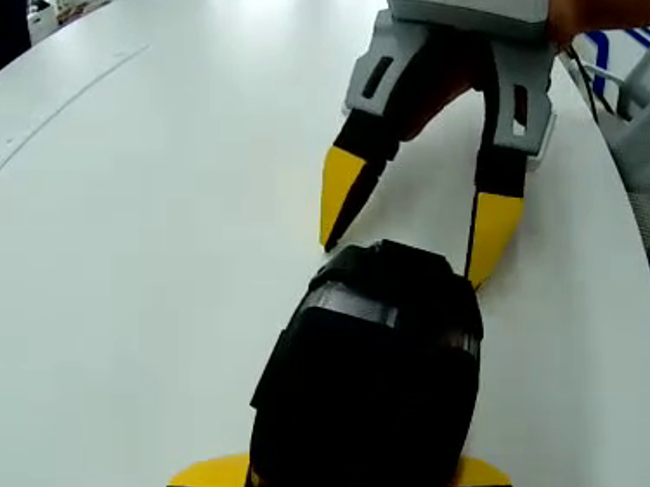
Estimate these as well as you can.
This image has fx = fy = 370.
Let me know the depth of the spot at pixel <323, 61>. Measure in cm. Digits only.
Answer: 35.8
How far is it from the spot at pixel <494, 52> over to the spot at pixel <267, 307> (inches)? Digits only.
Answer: 6.7
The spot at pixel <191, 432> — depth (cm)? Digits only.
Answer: 13.5
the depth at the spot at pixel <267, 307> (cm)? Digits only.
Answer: 17.4
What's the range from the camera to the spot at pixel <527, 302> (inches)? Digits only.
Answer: 6.9
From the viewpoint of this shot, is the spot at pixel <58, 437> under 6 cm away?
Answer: No
